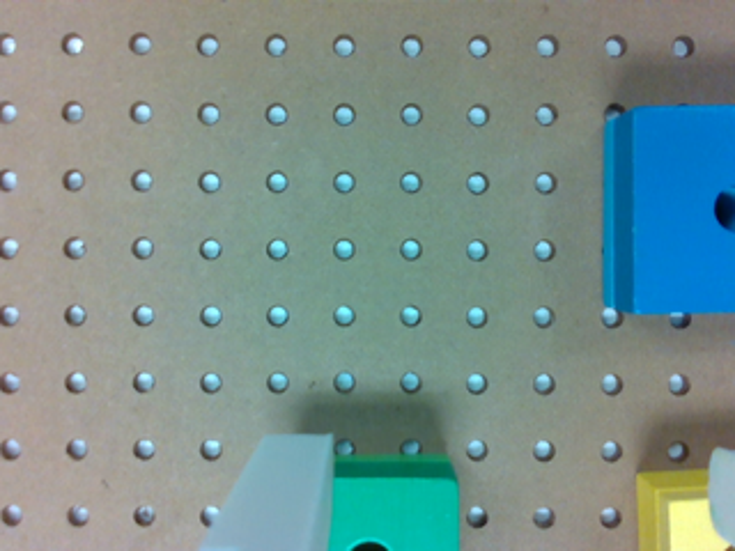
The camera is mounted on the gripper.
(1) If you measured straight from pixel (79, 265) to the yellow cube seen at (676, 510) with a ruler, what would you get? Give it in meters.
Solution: approximately 0.261 m
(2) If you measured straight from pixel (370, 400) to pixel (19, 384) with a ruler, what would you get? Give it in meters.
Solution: approximately 0.227 m
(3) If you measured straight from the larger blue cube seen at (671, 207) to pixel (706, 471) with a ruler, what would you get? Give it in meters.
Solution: approximately 0.226 m
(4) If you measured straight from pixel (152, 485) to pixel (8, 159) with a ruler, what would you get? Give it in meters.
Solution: approximately 0.131 m
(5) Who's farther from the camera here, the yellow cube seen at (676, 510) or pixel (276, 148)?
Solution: pixel (276, 148)
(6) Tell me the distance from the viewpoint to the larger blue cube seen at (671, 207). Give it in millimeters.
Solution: approximately 234 mm
